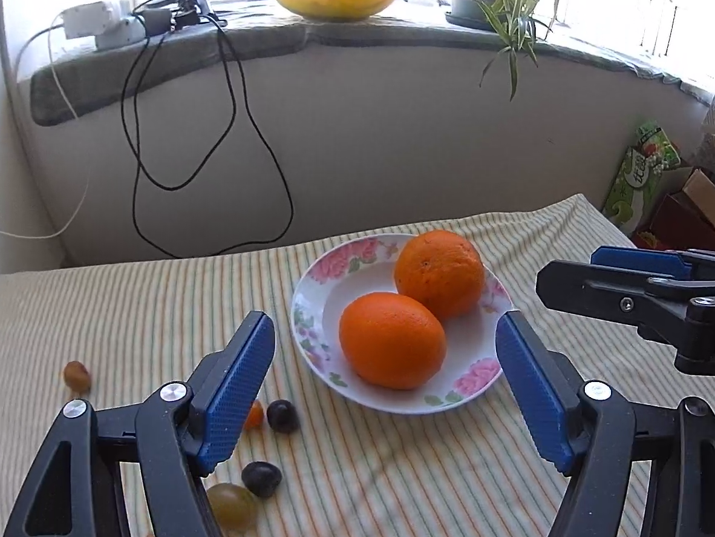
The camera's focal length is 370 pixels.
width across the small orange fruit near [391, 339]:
7.0 cm
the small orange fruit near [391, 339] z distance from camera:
22.4 cm
